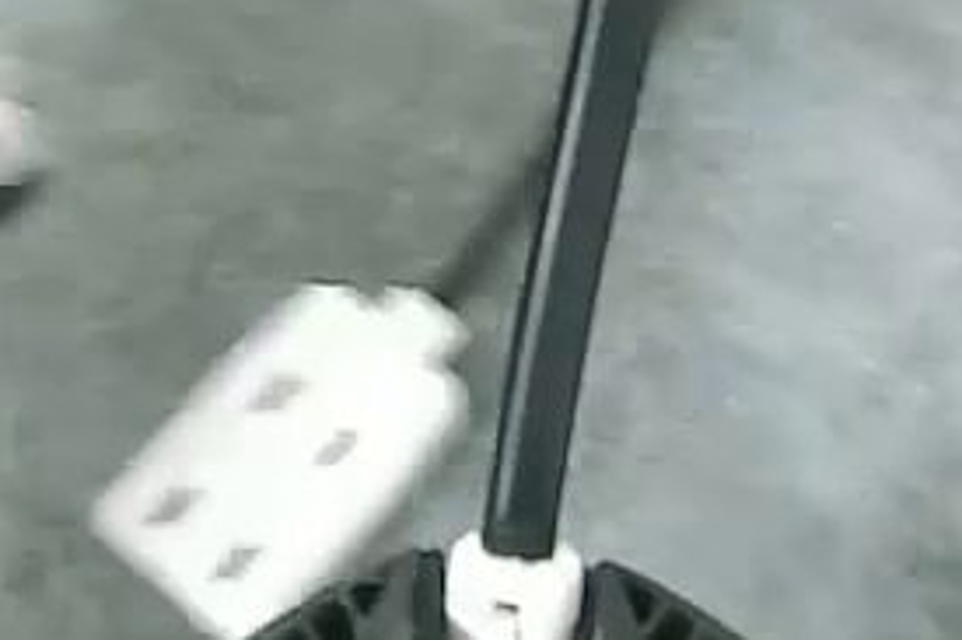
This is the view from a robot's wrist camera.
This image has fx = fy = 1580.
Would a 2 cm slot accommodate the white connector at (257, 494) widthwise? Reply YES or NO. NO.
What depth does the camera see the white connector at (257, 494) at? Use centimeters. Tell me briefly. 24.9 cm or so.
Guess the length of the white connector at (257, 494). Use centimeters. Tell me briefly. Roughly 6.2 cm at its longest.
